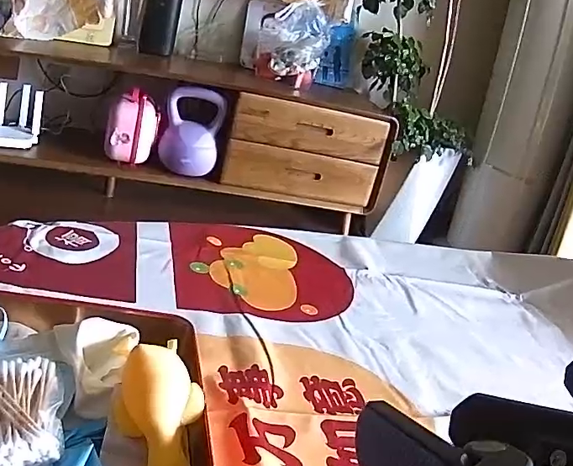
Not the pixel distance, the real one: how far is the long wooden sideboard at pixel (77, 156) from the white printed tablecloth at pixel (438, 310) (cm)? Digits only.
139.9
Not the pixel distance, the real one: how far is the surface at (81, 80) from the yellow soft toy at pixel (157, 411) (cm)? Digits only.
184.0
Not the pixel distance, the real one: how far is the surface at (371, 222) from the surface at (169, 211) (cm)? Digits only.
69.6
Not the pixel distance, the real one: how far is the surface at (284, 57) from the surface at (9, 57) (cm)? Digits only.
85.2
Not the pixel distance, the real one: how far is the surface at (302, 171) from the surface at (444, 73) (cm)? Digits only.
61.2
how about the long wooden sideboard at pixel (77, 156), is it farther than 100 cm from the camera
Yes
